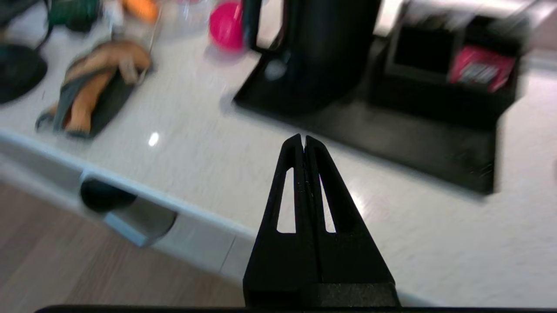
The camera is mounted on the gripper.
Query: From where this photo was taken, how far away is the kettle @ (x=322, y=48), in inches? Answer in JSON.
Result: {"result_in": 14.5}
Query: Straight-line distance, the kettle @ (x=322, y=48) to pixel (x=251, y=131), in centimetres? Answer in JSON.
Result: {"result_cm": 14.6}
